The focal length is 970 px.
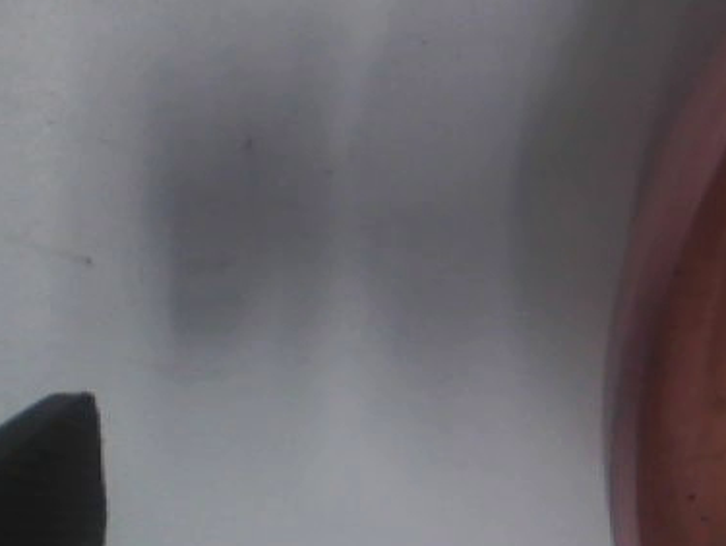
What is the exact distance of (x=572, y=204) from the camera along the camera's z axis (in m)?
0.146

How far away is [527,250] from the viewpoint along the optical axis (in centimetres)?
14.9

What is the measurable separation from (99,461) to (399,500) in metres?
0.060

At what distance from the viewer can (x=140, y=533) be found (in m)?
0.168

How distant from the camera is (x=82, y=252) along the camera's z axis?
0.485 ft

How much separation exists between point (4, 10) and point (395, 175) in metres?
0.058

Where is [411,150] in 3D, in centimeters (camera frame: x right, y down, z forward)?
(0.7, -1.8, 14.3)

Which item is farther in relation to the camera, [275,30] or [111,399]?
[111,399]

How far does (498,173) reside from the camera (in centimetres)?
14.4

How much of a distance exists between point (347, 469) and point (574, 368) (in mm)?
41

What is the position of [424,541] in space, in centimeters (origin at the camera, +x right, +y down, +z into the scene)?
(1.1, 4.6, 17.1)

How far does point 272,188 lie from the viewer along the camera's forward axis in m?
0.144

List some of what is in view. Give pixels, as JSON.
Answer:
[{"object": "round pink plate", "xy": [666, 364]}]

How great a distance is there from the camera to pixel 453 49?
0.449ft

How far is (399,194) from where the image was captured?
145mm

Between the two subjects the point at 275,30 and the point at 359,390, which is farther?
the point at 359,390
